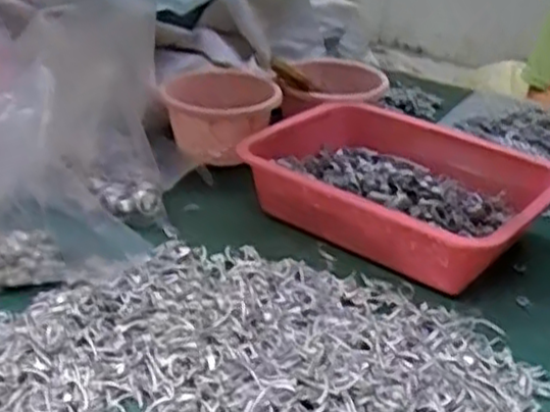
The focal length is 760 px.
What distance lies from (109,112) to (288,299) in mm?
327

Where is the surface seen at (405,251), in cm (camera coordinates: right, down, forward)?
(12.3, 4.3, 71.8)

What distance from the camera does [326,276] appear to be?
70.3cm

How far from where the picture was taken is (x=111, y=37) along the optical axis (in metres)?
0.827

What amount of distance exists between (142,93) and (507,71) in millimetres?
1174

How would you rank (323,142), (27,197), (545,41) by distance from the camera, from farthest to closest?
(545,41), (323,142), (27,197)

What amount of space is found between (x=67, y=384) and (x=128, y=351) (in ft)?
0.188

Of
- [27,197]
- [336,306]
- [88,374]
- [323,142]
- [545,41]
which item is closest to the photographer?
[88,374]

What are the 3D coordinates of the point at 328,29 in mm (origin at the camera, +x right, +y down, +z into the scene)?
(75, -251, 1080)

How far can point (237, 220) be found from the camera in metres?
0.793

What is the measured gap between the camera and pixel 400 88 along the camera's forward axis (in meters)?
1.083

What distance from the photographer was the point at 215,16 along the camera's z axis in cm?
95.9

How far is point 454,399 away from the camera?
573mm

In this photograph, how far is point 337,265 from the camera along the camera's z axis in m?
0.727

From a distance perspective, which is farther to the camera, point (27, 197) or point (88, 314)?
point (27, 197)

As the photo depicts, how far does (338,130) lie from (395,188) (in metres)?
0.106

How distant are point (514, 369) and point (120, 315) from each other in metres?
0.325

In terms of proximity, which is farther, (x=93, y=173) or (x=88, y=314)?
(x=93, y=173)

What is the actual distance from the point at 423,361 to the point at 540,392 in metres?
0.091

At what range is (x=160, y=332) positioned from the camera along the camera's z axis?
611mm

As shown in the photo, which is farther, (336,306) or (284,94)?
(284,94)

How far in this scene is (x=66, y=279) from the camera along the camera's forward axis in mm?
671

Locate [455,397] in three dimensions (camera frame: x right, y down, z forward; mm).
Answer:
(136, 144, 575)
